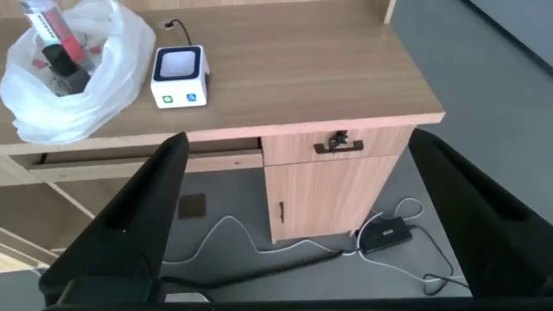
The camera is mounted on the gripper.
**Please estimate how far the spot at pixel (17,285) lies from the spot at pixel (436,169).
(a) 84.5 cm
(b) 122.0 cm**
(b)

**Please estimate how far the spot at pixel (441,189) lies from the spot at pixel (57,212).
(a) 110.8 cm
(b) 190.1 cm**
(a)

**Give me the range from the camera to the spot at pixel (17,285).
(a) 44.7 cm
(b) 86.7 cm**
(b)

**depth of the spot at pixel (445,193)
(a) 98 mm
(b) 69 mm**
(a)

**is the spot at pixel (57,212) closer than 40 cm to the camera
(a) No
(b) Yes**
(a)

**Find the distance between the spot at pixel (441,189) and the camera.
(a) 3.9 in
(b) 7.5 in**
(a)

